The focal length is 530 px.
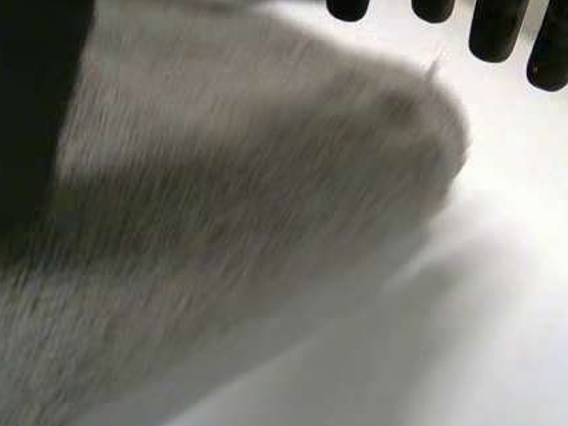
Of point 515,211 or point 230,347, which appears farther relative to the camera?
point 515,211

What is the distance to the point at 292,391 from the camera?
0.167 meters

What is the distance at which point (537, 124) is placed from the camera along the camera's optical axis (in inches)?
16.01

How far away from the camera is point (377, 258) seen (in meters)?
0.224

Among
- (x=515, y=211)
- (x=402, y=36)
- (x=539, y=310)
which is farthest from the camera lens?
(x=402, y=36)

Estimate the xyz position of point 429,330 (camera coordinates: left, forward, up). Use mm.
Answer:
(-56, 200, -45)

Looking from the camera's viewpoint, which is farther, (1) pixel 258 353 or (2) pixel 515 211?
(2) pixel 515 211

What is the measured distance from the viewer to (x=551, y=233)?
0.280 metres

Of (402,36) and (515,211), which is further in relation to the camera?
(402,36)

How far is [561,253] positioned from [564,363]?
0.269ft

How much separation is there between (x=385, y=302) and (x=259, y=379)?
0.063 m

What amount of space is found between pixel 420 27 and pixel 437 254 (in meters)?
0.360

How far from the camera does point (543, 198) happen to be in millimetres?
309

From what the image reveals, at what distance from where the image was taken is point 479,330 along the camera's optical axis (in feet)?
0.677

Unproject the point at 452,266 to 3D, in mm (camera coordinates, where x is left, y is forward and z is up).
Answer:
(-76, 233, -24)

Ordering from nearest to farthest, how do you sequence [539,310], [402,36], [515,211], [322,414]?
[322,414] → [539,310] → [515,211] → [402,36]

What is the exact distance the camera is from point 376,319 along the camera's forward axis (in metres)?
0.198

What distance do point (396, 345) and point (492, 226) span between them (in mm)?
111

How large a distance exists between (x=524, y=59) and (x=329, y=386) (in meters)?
0.517

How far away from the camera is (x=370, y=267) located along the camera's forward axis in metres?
0.219

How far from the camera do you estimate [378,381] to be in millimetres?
176

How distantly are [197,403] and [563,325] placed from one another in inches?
6.36

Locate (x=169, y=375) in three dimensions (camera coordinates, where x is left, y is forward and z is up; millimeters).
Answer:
(35, 165, -50)
